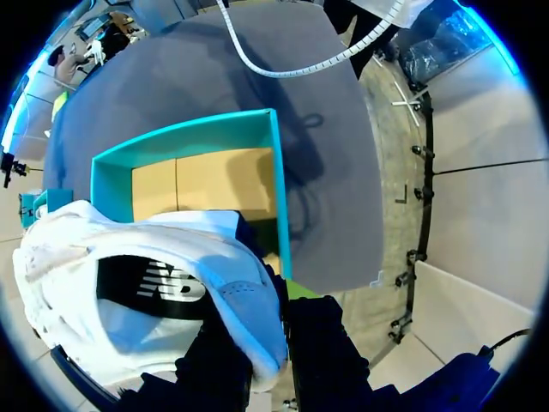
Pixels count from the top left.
Prompt: Seen from the camera, which is farther off, the spot at x=321, y=170 or the spot at x=413, y=251?
Response: The spot at x=413, y=251

Prompt: How far away from the viewer does the spot at x=210, y=100 sit in m? A rough figure will do.
Response: 0.35 m

Prompt: distance the spot at x=184, y=69 and the spot at x=295, y=233
In m, please. A rough figure will do.
Response: 0.53 m

